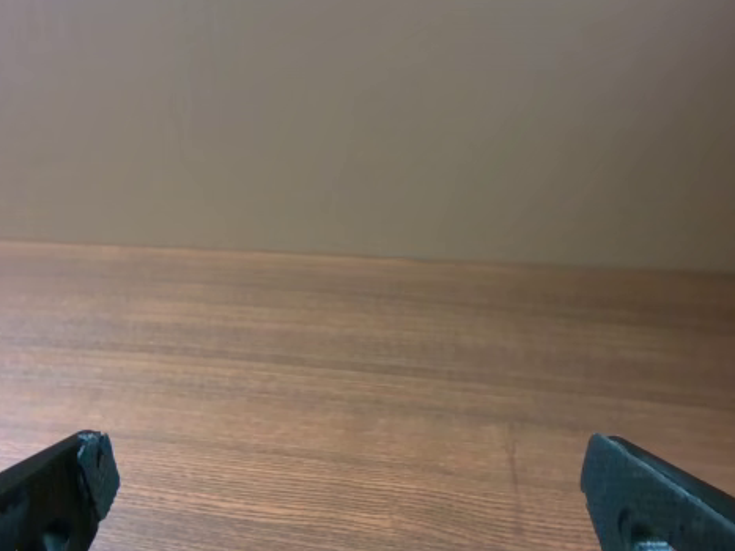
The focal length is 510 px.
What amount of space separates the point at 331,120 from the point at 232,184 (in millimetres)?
144

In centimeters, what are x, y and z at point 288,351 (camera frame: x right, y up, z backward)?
(-7.0, -6.7, -44.9)

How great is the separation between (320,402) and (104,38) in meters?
0.459

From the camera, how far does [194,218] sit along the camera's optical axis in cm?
63.0

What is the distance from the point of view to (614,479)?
3.47 inches

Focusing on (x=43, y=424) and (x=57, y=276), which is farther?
(x=57, y=276)

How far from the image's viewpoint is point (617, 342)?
1.560 feet

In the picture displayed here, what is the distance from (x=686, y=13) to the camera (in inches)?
19.48

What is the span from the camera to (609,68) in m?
0.521

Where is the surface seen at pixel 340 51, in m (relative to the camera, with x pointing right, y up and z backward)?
(-0.028, 0.234, -0.529)

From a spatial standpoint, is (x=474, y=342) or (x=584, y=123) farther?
(x=584, y=123)

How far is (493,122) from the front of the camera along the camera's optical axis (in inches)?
21.72

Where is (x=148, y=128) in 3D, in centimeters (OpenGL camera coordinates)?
(-25.4, 17.1, -58.1)

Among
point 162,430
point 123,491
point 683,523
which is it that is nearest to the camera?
point 683,523

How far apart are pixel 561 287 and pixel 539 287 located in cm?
2.5

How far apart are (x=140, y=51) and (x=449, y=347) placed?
0.453m

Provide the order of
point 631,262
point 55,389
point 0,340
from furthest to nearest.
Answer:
point 631,262
point 0,340
point 55,389

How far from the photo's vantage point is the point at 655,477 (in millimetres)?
78

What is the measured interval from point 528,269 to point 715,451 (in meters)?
0.289

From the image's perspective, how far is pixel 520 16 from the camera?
0.504 metres

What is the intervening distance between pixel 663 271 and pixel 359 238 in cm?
36.3

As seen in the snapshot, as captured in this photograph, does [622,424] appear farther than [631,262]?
No

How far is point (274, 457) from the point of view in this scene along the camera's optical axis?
340 mm
